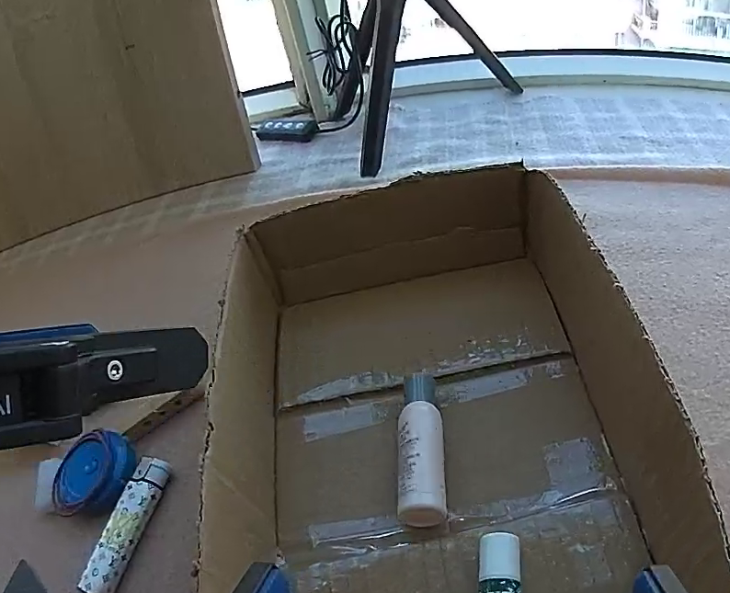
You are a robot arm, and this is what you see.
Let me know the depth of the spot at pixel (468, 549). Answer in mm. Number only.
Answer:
208
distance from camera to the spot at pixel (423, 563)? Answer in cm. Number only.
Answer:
20.8
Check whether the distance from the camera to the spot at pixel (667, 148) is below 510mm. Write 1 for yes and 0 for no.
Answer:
1
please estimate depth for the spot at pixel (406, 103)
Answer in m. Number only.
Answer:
0.541
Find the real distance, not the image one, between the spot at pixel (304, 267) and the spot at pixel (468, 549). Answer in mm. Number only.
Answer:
184
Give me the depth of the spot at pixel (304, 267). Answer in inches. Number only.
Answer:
12.9
